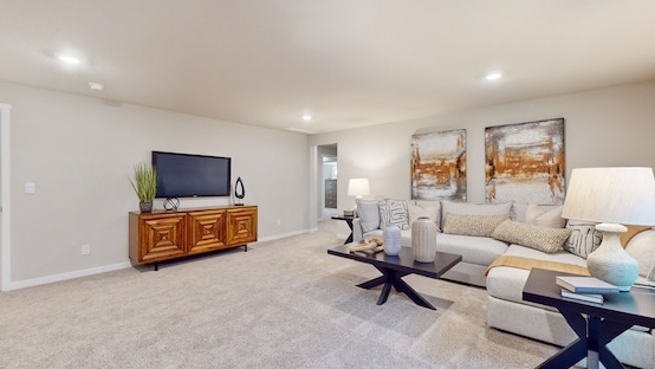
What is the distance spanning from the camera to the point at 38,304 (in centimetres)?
282

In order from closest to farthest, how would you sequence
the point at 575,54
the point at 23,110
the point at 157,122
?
the point at 575,54
the point at 23,110
the point at 157,122

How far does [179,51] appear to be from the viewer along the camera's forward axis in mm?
2401

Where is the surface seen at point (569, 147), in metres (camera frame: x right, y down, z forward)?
(2.90, -0.45, 3.44)

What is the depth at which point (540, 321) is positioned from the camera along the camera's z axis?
1.99 m

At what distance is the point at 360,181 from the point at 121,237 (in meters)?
3.49

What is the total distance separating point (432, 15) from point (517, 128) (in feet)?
8.67

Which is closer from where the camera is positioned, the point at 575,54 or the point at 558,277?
the point at 558,277

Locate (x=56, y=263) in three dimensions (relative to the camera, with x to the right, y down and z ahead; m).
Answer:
(-3.10, 0.90, 3.52)

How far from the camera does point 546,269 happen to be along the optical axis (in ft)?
6.86

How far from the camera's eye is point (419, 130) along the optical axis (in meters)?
4.75

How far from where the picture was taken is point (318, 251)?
4666 mm

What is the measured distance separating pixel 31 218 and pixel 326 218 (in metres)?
6.56

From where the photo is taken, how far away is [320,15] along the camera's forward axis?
1.86 metres

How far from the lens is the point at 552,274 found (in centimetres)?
186

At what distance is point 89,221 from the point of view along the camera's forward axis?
3.75 metres

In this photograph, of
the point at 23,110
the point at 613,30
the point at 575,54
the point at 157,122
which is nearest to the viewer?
the point at 613,30

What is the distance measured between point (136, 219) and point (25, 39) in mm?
2156

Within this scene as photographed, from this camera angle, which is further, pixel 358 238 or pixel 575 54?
pixel 358 238

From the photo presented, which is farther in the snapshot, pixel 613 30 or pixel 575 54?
pixel 575 54

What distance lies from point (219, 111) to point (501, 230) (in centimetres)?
404

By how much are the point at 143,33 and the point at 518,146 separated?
13.6 feet

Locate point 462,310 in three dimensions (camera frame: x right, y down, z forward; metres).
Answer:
(1.16, 1.07, 2.52)
